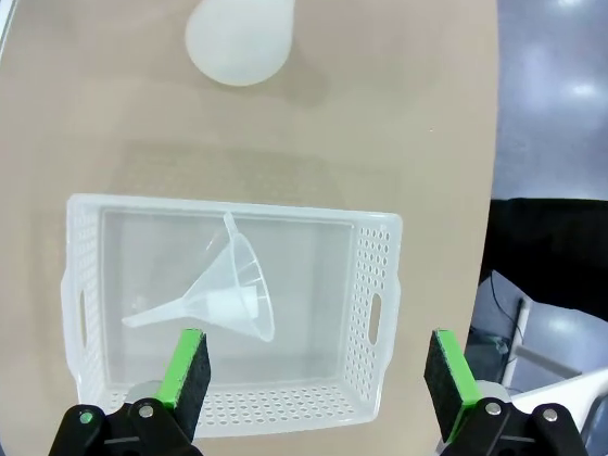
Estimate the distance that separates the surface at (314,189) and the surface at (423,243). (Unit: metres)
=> Somewhere around 0.151 m.
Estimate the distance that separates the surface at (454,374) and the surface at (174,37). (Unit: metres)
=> Somewhere around 0.376 m.
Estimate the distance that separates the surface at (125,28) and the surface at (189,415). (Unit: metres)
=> Somewhere around 0.366 m.
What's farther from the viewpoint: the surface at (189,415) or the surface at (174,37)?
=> The farther one is the surface at (174,37).
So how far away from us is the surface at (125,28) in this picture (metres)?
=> That's 0.329 m.
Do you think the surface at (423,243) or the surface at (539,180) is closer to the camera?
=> The nearer one is the surface at (423,243).
